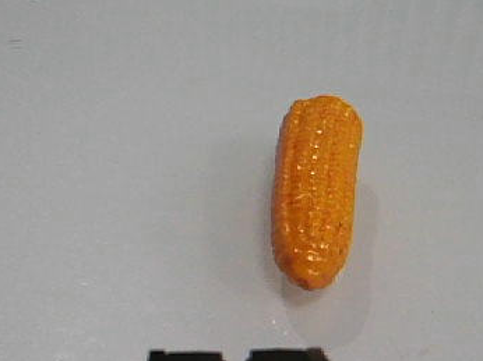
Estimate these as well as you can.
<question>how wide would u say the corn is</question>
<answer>40 millimeters.</answer>
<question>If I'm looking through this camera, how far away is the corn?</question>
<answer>351 millimeters.</answer>
